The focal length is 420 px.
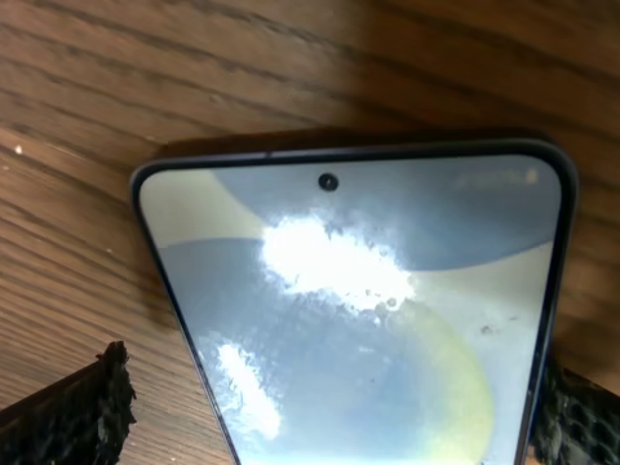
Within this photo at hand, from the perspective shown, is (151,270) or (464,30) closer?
(464,30)

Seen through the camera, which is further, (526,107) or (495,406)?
(495,406)

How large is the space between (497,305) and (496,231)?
1.6 centimetres

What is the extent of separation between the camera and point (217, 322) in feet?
0.31

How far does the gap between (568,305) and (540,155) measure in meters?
0.04

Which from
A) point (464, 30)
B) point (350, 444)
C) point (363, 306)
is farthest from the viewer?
point (350, 444)

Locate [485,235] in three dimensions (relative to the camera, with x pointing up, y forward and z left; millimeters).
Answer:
(-1, 72, -31)

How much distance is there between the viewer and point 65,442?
0.258 feet

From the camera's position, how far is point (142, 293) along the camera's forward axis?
10.2 centimetres

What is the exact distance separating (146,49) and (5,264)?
6.9 cm

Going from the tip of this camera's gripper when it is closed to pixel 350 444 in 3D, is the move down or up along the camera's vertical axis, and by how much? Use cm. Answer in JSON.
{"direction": "down", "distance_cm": 2.1}

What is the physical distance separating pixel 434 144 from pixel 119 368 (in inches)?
3.21

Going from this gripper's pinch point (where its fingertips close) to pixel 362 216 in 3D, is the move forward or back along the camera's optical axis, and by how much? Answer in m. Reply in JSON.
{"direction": "back", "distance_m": 0.021}

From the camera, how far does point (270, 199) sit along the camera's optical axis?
76mm

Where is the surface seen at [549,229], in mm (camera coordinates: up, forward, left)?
(1, 70, -41)

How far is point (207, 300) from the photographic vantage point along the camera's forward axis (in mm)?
91

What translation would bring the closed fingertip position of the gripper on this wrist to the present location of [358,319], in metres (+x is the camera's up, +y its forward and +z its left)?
(0.016, -0.009, -0.005)

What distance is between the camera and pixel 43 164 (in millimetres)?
88

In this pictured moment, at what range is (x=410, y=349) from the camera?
0.287 ft

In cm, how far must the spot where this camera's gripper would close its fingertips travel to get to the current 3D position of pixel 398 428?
2.2

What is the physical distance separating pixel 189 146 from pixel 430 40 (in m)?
0.05

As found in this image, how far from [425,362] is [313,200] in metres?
0.04

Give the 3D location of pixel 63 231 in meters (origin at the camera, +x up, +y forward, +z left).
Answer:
(0.000, 0.096, 0.055)

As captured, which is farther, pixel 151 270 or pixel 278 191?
pixel 151 270

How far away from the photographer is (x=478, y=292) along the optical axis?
78 mm

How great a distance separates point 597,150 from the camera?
6.5 cm

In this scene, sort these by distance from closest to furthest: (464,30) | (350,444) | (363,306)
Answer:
1. (464,30)
2. (363,306)
3. (350,444)
